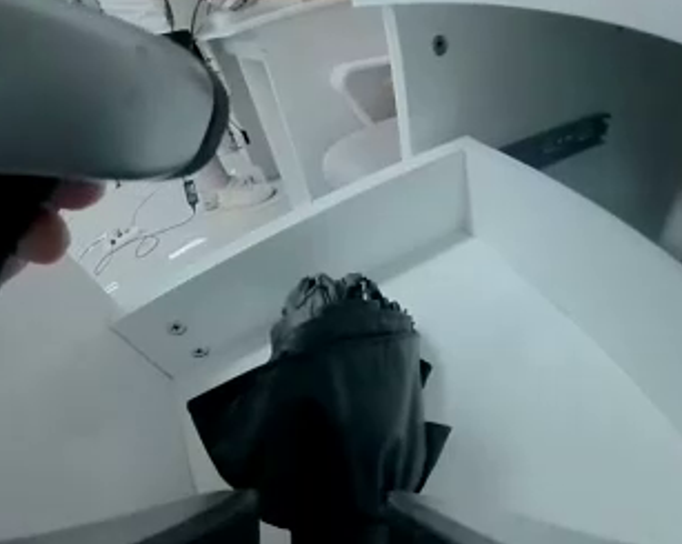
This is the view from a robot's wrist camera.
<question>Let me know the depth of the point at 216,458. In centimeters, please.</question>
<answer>around 11.0 cm</answer>
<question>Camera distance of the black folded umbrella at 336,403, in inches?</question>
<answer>around 4.8 in</answer>
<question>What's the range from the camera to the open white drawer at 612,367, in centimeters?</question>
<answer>around 18.0 cm</answer>
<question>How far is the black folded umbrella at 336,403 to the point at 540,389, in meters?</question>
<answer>around 0.141 m</answer>
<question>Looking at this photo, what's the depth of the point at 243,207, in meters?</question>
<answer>around 1.627 m</answer>
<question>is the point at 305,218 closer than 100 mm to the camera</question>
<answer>no</answer>
